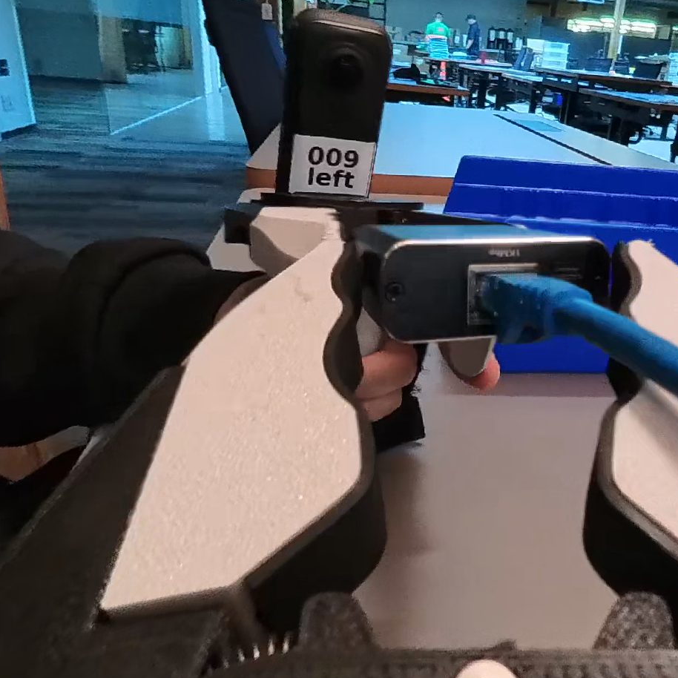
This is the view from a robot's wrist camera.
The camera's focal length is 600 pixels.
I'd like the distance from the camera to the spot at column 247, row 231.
The spot at column 247, row 231 lies at roughly 208 mm from the camera.
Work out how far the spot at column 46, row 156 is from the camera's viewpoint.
The scene depth at the spot at column 46, row 156 is 4664 mm.
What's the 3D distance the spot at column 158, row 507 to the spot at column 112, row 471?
The spot at column 112, row 471 lies at a distance from the spot at column 158, row 507 of about 10 mm.
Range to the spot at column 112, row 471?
From the viewpoint of this photo, the spot at column 112, row 471 is 85 mm away.
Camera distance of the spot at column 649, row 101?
The range from the camera to the spot at column 649, row 101 is 2936 mm.
